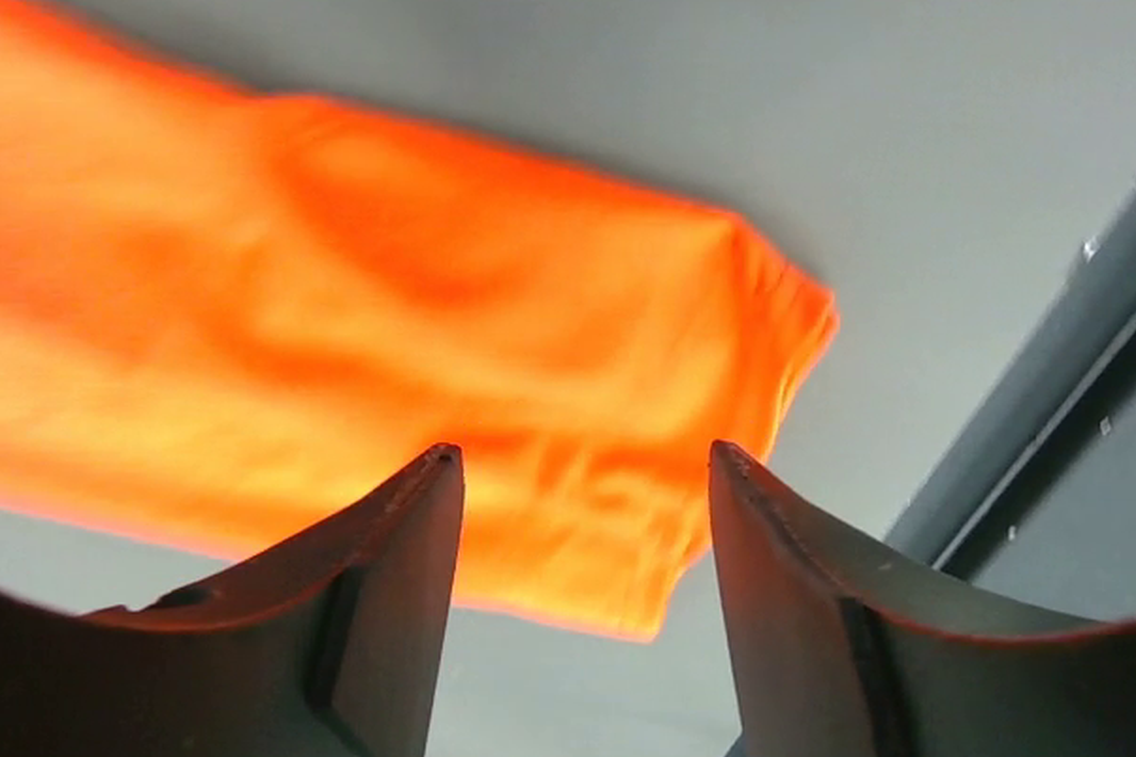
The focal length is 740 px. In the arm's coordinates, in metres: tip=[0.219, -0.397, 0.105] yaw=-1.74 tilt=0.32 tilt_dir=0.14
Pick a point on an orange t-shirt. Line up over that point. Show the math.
Orange t-shirt: pixel (240, 298)
Where the gripper would land: (614, 280)
Error right in the picture ≈ -0.120 m
Error up in the picture ≈ -0.009 m
Picture right, in the arm's axes = (cos(yaw), sin(yaw)) = (cos(-1.74), sin(-1.74)) = (-0.168, -0.986)
Picture up, in the arm's axes = (-sin(yaw), cos(yaw)) = (0.986, -0.168)
Move = error right × picture right + error up × picture up = -0.120 × (-0.168, -0.986) + (-0.009) × (0.986, -0.168) = (0.011, 0.120) m
Target = tip + move = (0.219, -0.397) + (0.011, 0.120) = (0.230, -0.277) m
Length of the move = √(0.011² + 0.120²) = 0.121 m
Lined up to begin with (within 0.02 m)? 0.121 ≥ 0.02, so no
